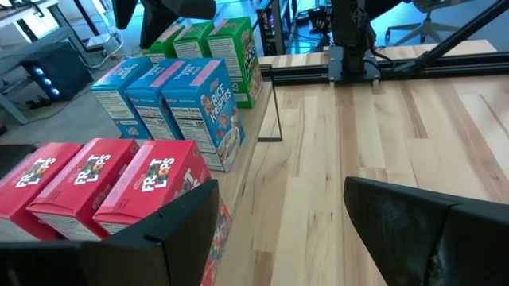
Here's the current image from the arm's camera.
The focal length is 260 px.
The blue cereal box at (196, 91) is at a depth of 252 mm.
Based on the photo, the length of the blue cereal box at (196, 91) is estimated at 135 mm.
The red box at (167, 170) is at a depth of 175 mm.
